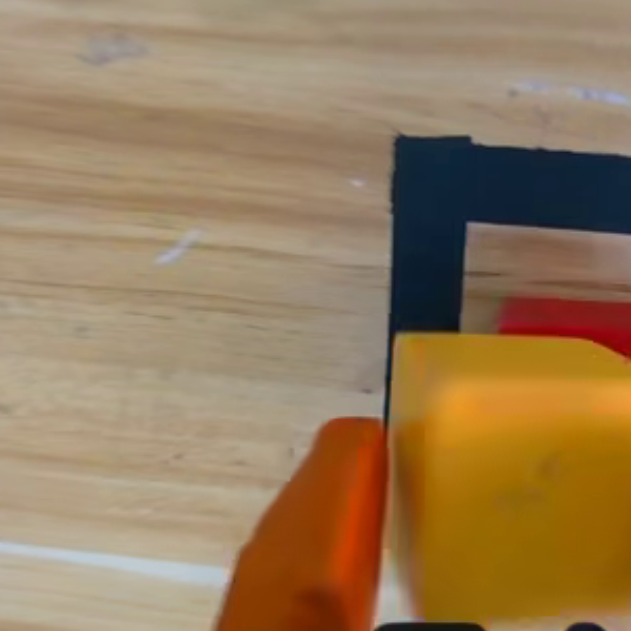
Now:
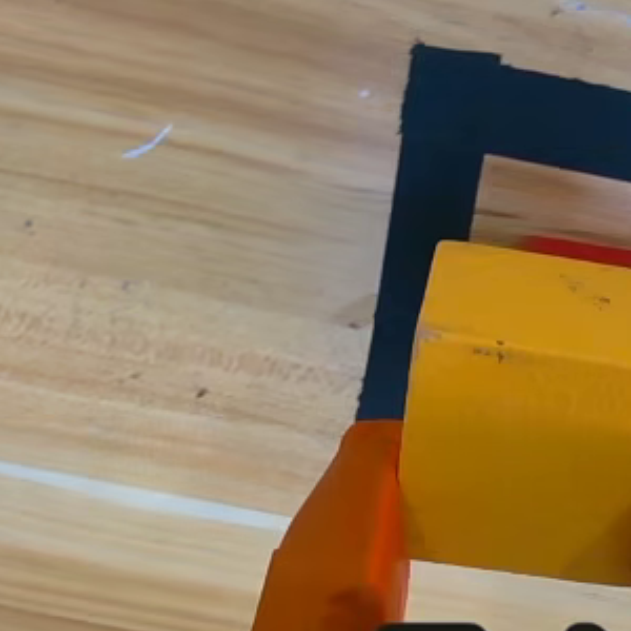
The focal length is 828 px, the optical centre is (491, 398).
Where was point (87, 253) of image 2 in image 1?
[131, 349]
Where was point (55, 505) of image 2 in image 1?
[113, 587]
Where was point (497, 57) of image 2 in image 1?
[468, 139]
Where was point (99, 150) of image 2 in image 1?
[138, 258]
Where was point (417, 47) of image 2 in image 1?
[399, 139]
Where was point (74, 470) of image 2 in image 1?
[129, 551]
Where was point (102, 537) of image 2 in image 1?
[156, 615]
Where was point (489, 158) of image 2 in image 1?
[471, 226]
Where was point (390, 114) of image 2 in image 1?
[382, 198]
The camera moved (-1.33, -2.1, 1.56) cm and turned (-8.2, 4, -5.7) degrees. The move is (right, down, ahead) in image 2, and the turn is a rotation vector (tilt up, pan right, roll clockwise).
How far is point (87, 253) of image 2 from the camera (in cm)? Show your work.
Match in image 1: (131, 349)
Lens distortion: small
Without the rotation = (131, 349) rotated by (8.2, -4, 5.7) degrees = (64, 184)
Parallax in y = 184 - 253 = -69 px
Pixels from centre = 184 - 398 = -214 px
Depth = (focal length · move down - pixels from centre · move ahead) / parallax = (828 · (-2.1) - (-214) · 1.56) / (-69) = (-1738.8 - (-333.84)) / (-69) = -1404.96 / (-69) = 20.4 cm
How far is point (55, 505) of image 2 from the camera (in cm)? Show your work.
Match in image 1: (113, 587)
Lens distortion: small
Without the rotation = (113, 587) rotated by (8.2, -4, 5.7) degrees = (37, 428)
Parallax in y = 428 - 505 = -77 px
Pixels from centre = 428 - 398 = 30 px
Depth = (focal length · move down - pixels from centre · move ahead) / parallax = (828 · (-2.1) - 30 · 1.56) / (-77) = (-1738.8 - 46.8) / (-77) = -1785.6 / (-77) = 23.2 cm
